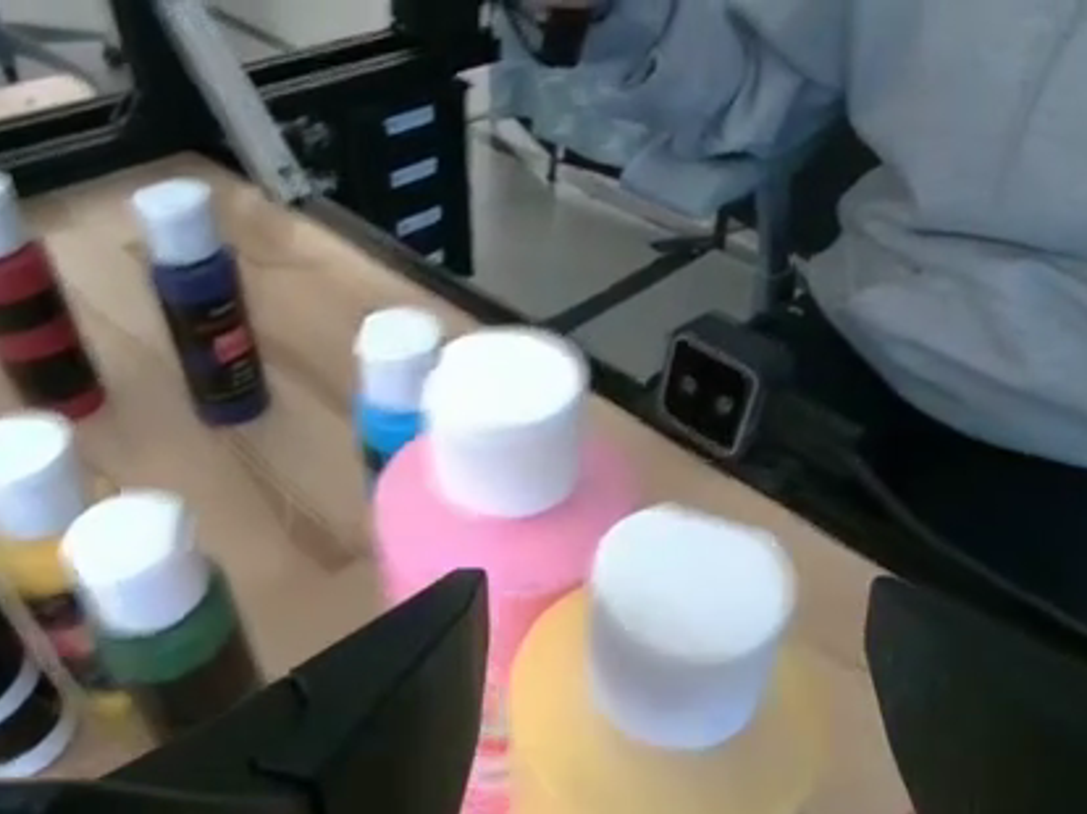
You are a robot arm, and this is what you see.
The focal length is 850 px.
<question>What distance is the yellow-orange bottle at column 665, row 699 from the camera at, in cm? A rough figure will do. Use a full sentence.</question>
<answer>The range from the camera to the yellow-orange bottle at column 665, row 699 is 11 cm.</answer>
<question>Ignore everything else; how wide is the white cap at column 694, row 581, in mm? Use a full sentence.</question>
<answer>The real width of the white cap at column 694, row 581 is roughly 25 mm.</answer>
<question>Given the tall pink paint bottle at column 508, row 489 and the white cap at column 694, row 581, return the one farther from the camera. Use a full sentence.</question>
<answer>Comparing the white cap at column 694, row 581 and the tall pink paint bottle at column 508, row 489, the more distant object is the tall pink paint bottle.</answer>
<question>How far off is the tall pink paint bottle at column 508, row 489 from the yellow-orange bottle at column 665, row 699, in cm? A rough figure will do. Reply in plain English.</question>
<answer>Straight-line distance, the yellow-orange bottle at column 665, row 699 to the tall pink paint bottle at column 508, row 489: 5 cm.</answer>
